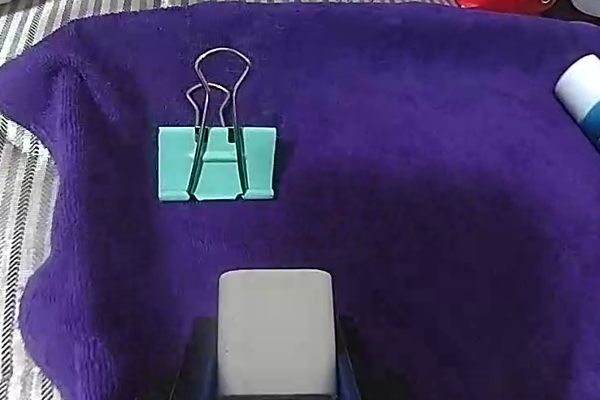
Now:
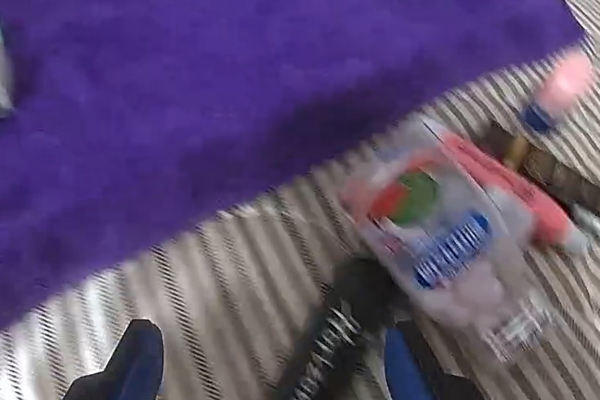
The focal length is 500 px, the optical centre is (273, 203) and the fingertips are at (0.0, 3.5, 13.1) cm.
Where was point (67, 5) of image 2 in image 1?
[341, 134]
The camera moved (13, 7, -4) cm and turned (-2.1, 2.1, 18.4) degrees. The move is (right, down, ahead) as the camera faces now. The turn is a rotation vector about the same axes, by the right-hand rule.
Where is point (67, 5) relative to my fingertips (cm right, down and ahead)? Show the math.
Match in image 1: (341, 134)
Lens distortion: too large to triangulate
Depth ≈ 24.7 cm
Right of the camera ≈ -11.6 cm
Down from the camera ≈ -11.1 cm
From the fingertips = (right, down, depth) − fingertips = (-11.6, -11.1, 24.7) − (0.0, 3.5, 13.1) = (-11.6, -14.6, 11.6) cm
Would the fingertips close on that exact spot? no
